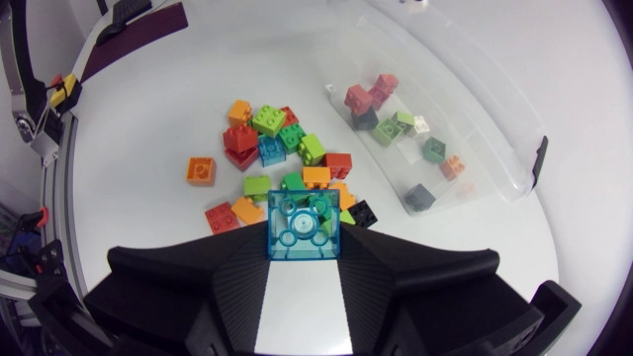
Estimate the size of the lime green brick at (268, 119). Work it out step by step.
True span ≈ 3.6 cm
Edge pixels: (255, 114), (281, 125)
Apparent span = sqrt((281 - 255)^2 + (125 - 114)^2) = 28 px
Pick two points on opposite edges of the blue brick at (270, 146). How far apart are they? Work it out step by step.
True span ≈ 3.6 cm
Edge pixels: (268, 136), (274, 163)
Apparent span = sqrt((274 - 268)^2 + (163 - 136)^2) = 28 px
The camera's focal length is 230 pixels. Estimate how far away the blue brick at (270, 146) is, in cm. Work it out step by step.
Depth = focal length * true span / apparent span = 230 * 3.6 / 28 = 29.6 cm
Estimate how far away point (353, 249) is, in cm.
7.2
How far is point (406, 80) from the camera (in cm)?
18.1
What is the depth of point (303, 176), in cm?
25.6
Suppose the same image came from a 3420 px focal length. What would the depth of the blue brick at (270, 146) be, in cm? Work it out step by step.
Depth = focal length * true span / apparent span = 3420 * 3.6 / 28 = 439.7 cm
